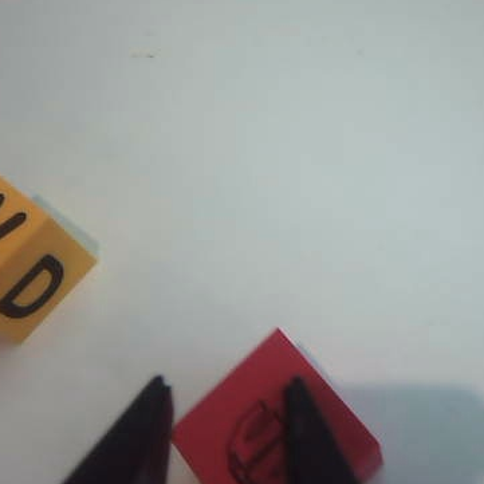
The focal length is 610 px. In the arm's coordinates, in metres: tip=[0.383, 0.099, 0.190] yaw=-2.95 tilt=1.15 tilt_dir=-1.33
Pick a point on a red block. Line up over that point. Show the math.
Red block: at (347, 428)
Where the gripper would land: below the image
Error right in the image: about 0.015 m
Error up in the image: about 0.018 m
Image right, in the arm's axes = (cos(yaw), sin(yaw)) = (cos(-2.95), sin(-2.95)) = (-0.982, -0.190)
Image up, in the arm's axes = (-sin(yaw), cos(yaw)) = (0.190, -0.982)
Move = error right * image right + error up * image up = 0.015 * (-0.982, -0.190) + 0.018 * (0.190, -0.982) = (-0.011, -0.021) m
Target = tip + move = (0.383, 0.099) + (-0.011, -0.021) = (0.372, 0.078) m
Length of the move = sqrt((-0.011)^2 + (-0.021)^2) = 0.024 m
Lined up to begin with (within 0.02 m)? 0.024 >= 0.02, so no
